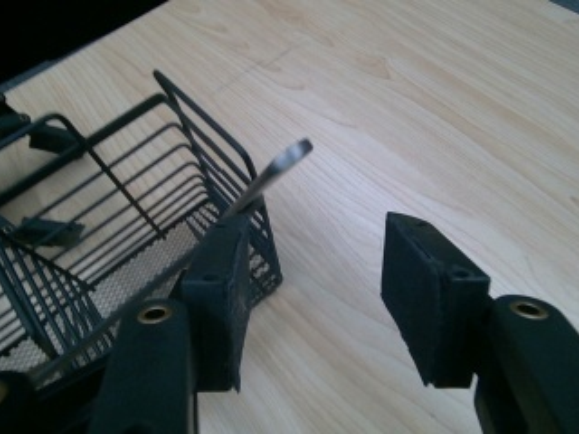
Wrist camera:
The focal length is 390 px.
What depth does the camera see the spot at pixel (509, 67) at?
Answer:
34.3 cm.
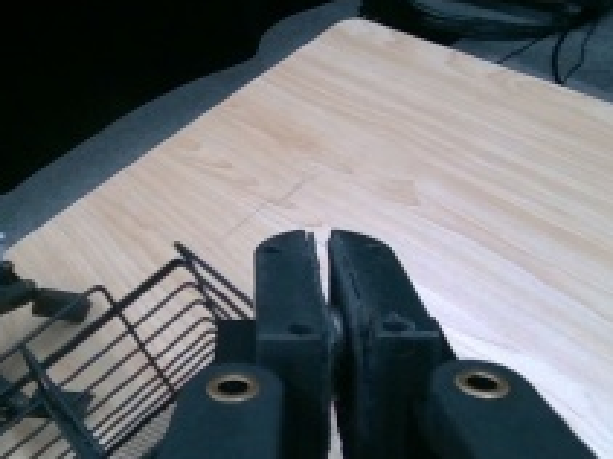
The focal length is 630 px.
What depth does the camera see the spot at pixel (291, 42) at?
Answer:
186.9 cm.
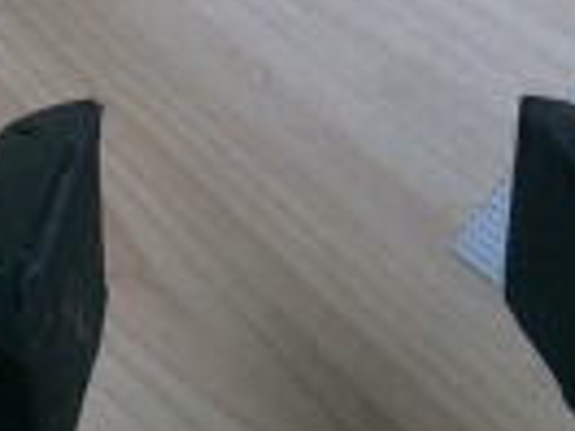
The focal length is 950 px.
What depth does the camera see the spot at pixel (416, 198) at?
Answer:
15.0 cm.
